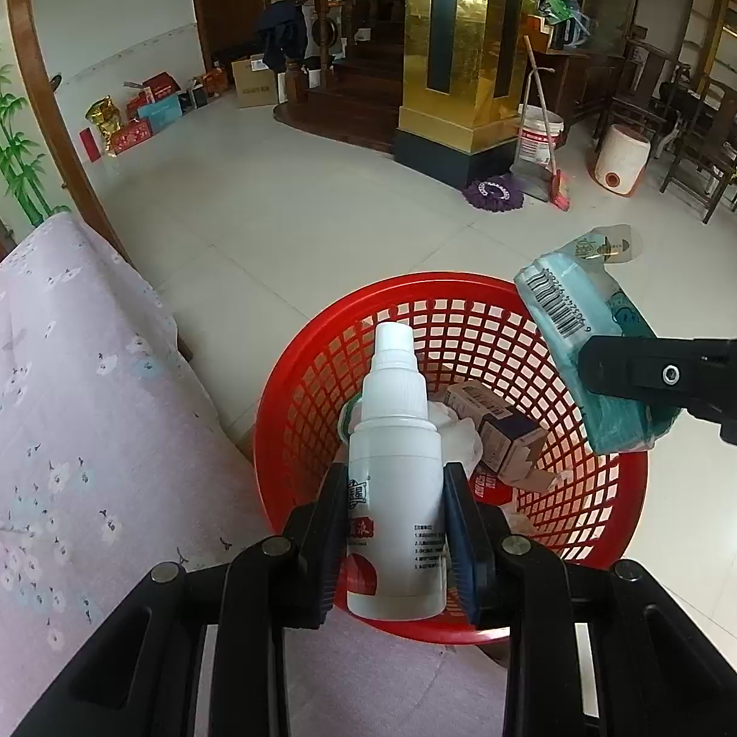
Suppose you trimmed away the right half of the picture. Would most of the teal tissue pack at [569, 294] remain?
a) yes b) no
b)
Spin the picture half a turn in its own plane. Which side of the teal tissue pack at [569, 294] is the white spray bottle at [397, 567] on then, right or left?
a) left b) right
b)
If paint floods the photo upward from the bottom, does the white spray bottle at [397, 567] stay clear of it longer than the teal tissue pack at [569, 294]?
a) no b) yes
a)
